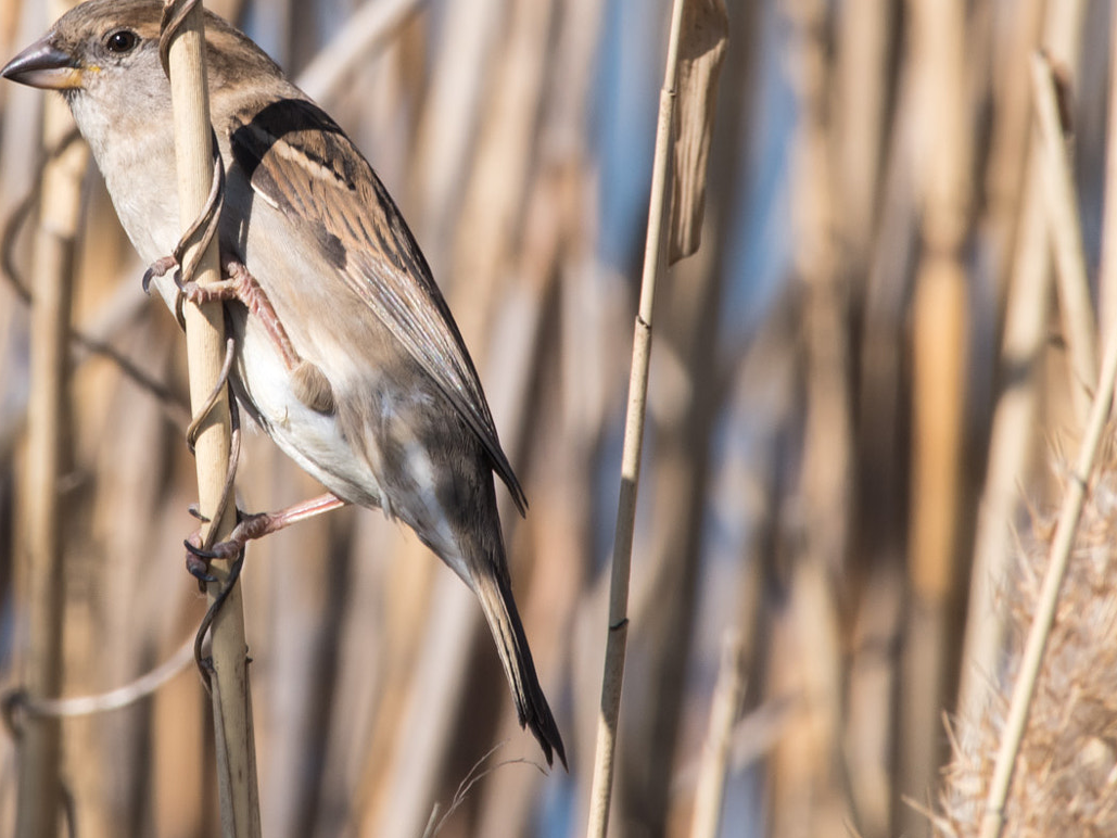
the bird near 302,300 grip opening (mm) ... 59
sensor-to-bird near 302,300 distance (mm) ... 449
longest side of the bird near 302,300 (mm) ... 135
